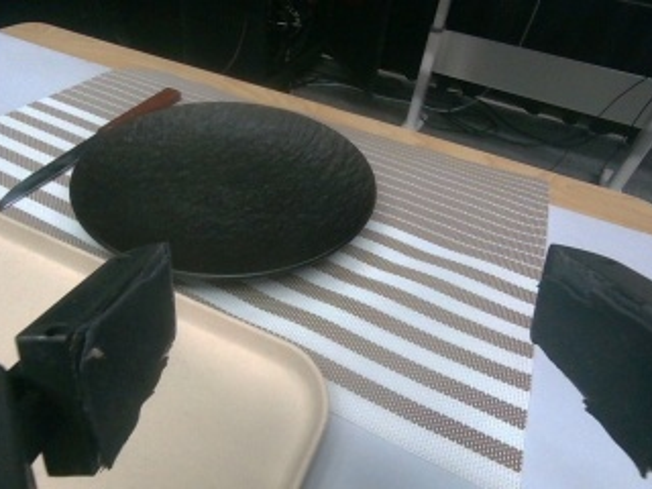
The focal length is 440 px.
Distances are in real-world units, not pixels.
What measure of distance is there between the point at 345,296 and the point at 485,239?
0.407 ft

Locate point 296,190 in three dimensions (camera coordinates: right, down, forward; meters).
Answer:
(-0.022, -0.040, 0.326)

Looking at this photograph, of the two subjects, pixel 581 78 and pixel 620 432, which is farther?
pixel 581 78

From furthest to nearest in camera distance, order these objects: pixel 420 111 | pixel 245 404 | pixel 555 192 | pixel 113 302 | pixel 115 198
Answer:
pixel 420 111, pixel 555 192, pixel 115 198, pixel 245 404, pixel 113 302

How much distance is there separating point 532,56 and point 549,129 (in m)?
0.541

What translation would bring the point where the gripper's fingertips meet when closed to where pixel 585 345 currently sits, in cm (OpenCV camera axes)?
(4.1, 1.1, -3.4)

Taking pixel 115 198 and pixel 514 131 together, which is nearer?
pixel 115 198

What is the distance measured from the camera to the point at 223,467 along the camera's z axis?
0.186m

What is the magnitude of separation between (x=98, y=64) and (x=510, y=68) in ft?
4.651

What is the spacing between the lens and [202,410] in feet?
0.667

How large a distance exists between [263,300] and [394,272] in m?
0.087

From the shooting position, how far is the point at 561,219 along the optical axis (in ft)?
1.177

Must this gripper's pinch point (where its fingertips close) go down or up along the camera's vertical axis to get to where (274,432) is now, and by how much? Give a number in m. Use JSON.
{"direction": "down", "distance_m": 0.079}

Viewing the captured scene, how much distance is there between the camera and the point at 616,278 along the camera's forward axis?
7.5cm

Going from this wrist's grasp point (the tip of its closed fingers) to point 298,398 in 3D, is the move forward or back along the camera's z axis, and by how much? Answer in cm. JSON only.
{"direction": "forward", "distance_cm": 10.1}

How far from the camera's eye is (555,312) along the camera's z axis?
0.282 ft

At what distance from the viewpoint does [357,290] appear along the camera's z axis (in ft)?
0.900

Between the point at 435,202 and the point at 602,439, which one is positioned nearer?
the point at 602,439

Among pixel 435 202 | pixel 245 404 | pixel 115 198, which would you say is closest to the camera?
pixel 245 404

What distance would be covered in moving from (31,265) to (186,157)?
13.5 centimetres

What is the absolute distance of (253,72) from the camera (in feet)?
5.271

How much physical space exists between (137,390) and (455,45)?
1710mm

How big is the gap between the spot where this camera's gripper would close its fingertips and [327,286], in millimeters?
162

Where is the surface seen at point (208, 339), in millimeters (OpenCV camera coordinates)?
(-62, 50, 231)

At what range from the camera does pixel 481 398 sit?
0.755 ft

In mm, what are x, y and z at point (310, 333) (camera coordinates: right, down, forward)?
(-9, 49, 246)

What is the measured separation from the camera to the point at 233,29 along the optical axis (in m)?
1.456
